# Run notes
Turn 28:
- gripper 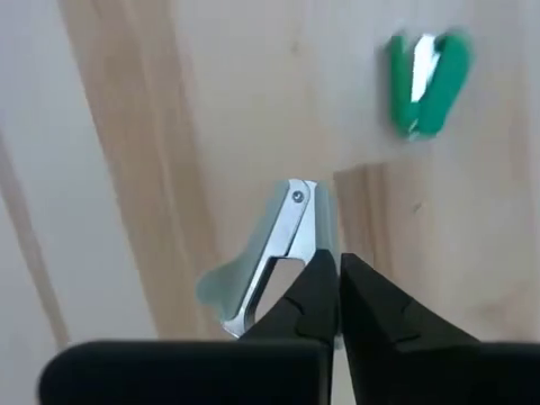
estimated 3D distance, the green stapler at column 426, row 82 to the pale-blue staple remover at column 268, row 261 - 88 millimeters
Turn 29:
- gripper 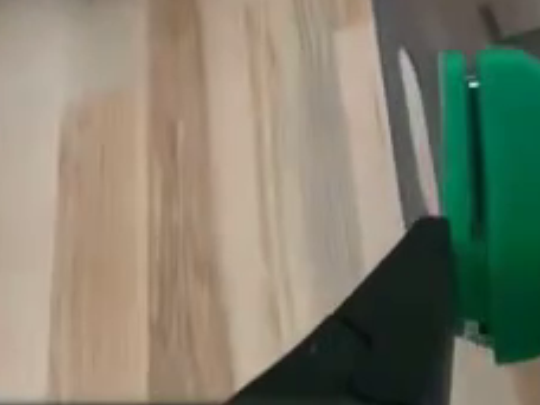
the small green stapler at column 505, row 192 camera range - 88 millimeters
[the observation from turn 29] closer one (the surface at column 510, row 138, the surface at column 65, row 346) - the surface at column 510, row 138
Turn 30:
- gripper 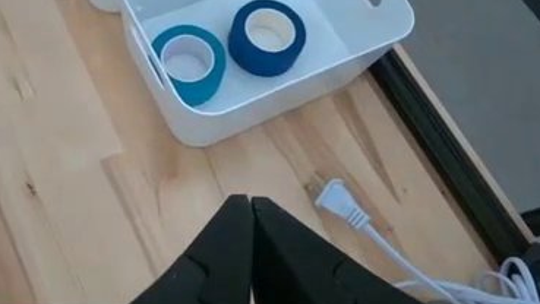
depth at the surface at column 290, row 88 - 325 millimeters
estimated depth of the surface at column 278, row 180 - 379 millimeters
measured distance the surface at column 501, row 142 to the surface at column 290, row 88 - 1354 millimeters
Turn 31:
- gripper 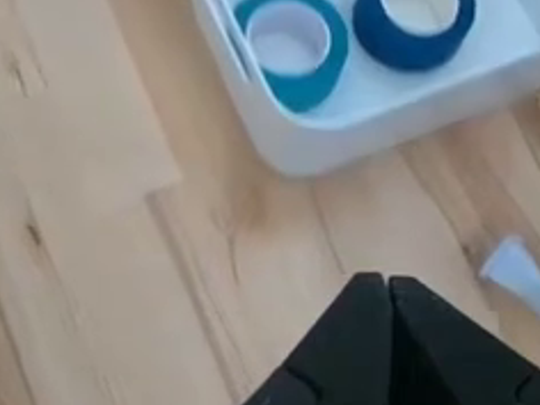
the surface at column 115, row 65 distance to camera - 382 millimeters
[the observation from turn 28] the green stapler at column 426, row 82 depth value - 131 millimeters
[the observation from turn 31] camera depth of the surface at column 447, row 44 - 377 millimeters
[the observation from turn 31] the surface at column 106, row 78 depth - 379 millimeters
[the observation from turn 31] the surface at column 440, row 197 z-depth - 377 millimeters
